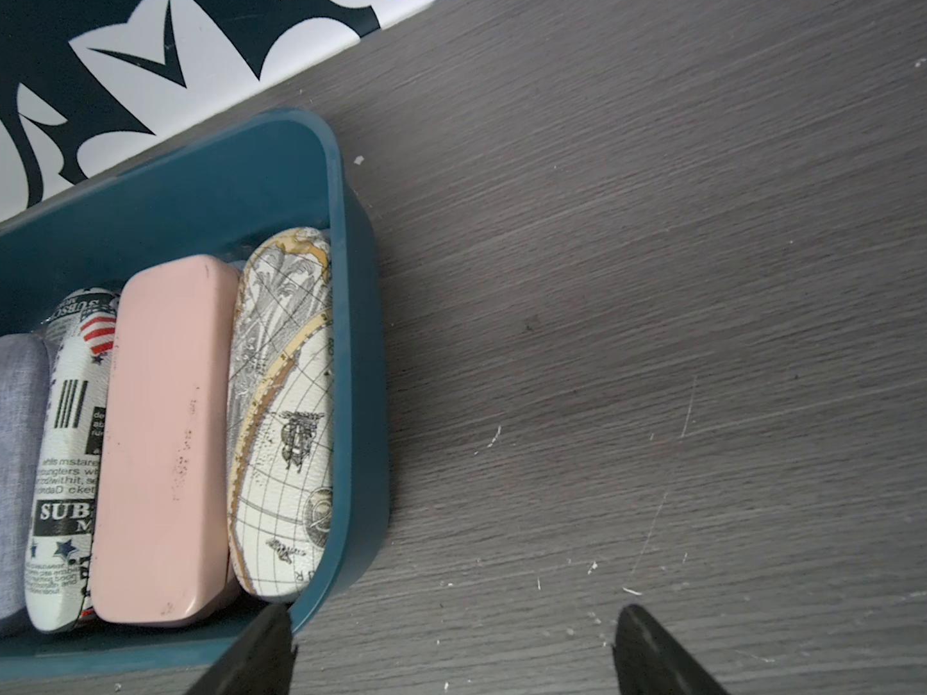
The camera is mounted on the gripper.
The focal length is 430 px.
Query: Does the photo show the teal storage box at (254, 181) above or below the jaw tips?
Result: The teal storage box at (254, 181) appears above the jaw tips in the photo.
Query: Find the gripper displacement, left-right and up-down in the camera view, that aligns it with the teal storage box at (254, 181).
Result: That's 5.0 inches left and 2.8 inches up.
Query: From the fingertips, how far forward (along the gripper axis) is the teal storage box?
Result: 8.7 inches.
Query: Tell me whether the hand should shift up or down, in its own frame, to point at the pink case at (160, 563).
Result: It's down in the gripper's frame.
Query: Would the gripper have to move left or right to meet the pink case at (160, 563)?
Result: Going by the photo, left.
